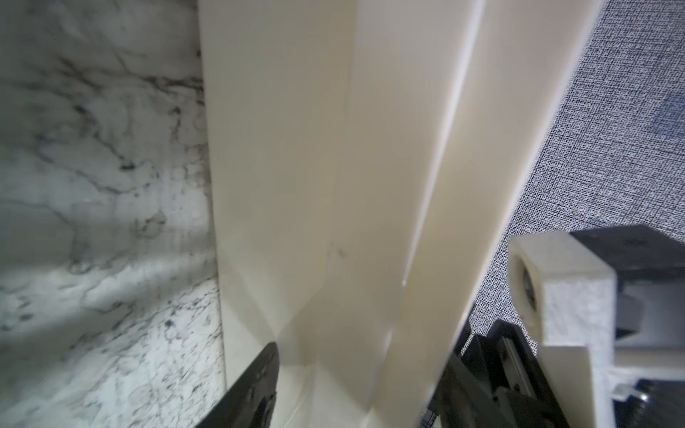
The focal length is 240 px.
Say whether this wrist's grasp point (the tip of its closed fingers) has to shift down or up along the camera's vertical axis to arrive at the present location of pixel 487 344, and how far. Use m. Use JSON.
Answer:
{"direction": "down", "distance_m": 0.028}

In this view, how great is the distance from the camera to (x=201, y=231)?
0.088m

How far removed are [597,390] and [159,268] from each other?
0.152 m

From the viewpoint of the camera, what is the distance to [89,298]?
6.6 cm

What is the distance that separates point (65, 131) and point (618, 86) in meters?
0.722

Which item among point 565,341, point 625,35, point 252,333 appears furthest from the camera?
point 625,35

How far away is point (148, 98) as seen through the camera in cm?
6.2

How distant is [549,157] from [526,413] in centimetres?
58.7

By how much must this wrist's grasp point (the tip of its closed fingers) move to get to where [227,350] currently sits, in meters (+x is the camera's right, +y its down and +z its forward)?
(-0.061, 0.011, 0.023)

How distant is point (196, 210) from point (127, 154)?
1.00 inches

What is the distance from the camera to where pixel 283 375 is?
10.0cm

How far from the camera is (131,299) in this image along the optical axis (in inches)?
2.98

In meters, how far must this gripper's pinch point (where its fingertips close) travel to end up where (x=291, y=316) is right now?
0.029

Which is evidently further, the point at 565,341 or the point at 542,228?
the point at 542,228

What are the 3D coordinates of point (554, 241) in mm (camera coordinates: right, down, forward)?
(79, 8, 92)

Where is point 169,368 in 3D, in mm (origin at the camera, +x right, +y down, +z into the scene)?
(-74, 57, 97)

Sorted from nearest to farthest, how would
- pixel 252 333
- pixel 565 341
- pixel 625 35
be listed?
pixel 565 341, pixel 252 333, pixel 625 35

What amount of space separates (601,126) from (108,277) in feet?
2.352

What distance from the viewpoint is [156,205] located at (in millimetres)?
72

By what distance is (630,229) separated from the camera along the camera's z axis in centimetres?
7.8

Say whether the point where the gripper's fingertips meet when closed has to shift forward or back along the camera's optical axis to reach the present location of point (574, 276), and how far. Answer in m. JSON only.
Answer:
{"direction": "back", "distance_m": 0.021}

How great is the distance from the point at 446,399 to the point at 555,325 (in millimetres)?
43

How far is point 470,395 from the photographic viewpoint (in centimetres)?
6.9

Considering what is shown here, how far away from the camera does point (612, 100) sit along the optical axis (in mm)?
455

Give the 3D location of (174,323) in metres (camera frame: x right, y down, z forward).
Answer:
(-0.067, 0.038, 0.092)

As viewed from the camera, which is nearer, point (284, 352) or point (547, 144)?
point (284, 352)

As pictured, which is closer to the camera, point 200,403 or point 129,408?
point 129,408
